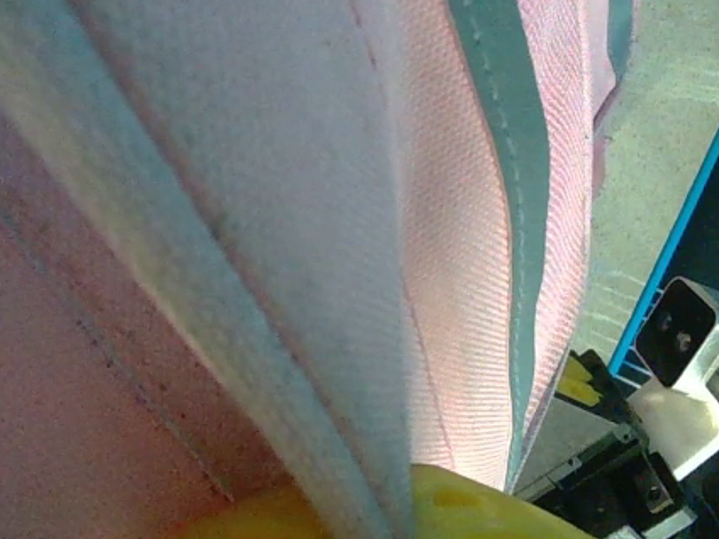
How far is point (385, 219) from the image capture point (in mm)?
70

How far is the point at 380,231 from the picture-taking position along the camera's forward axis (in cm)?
7.0

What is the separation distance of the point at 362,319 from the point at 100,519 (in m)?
0.038

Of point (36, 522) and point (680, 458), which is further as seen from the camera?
point (680, 458)

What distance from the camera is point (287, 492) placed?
0.248 feet

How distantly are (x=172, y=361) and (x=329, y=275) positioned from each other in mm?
18

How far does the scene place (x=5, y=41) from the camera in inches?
1.77

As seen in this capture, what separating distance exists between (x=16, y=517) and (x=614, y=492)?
0.833 feet

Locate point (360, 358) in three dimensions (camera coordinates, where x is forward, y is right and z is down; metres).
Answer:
(0.067, 0.000, 0.009)

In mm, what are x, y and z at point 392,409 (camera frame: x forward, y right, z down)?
(70, 4, 15)

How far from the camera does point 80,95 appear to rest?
0.154 feet

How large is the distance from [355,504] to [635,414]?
255 mm

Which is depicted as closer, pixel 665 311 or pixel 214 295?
pixel 214 295

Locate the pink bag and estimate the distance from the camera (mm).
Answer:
(90, 192), 49 mm

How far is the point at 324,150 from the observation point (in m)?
0.063

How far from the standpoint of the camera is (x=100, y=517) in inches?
2.98

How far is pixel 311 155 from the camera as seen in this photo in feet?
0.202
